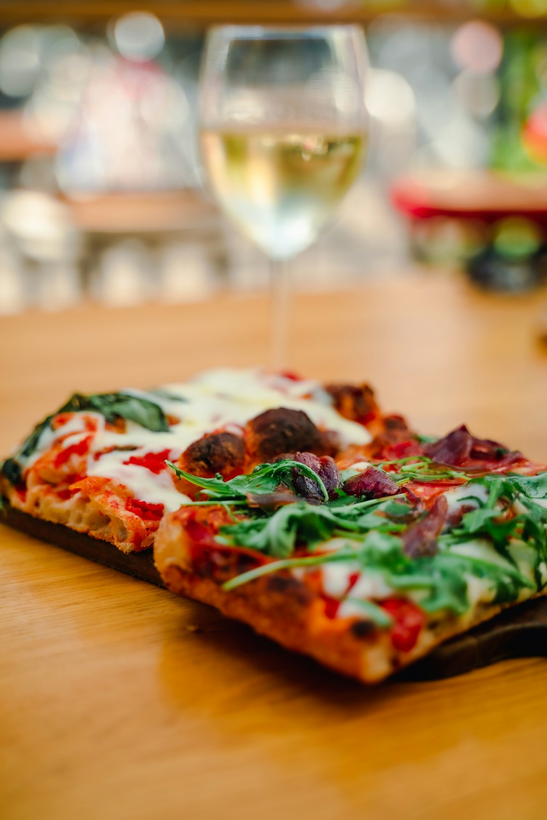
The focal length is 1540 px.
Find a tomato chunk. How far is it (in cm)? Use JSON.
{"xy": [404, 622], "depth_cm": 50.4}
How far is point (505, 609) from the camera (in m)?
0.543
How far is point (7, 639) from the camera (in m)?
0.551
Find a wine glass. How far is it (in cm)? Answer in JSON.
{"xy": [281, 136], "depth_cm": 77.6}
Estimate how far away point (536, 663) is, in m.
0.538
